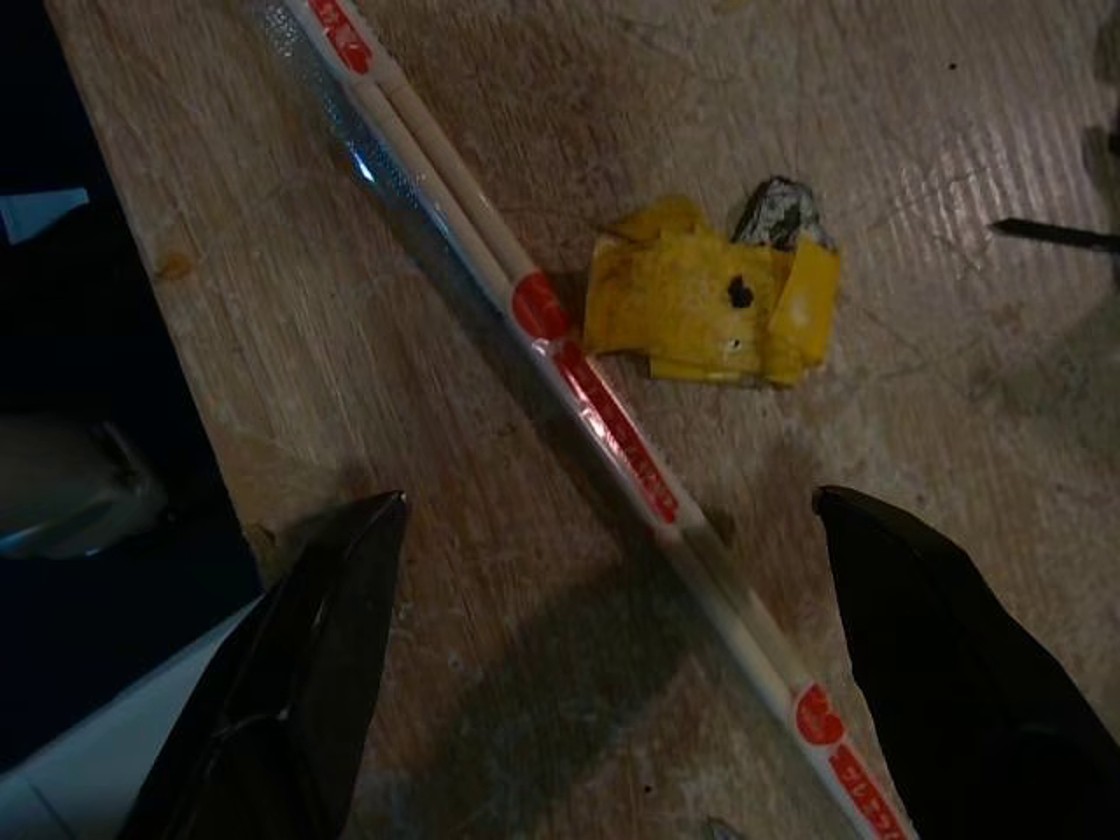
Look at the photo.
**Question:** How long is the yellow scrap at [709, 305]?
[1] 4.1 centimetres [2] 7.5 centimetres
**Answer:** [1]

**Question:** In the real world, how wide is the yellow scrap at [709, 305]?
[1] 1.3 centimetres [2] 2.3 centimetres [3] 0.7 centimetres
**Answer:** [2]

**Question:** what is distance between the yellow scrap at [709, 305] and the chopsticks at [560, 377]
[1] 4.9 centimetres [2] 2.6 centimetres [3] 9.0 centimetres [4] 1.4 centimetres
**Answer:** [2]

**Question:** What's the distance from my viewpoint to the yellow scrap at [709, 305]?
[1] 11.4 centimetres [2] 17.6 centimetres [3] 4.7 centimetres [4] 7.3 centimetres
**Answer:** [1]

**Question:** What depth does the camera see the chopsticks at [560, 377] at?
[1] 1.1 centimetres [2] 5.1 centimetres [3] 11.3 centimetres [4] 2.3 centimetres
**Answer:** [3]

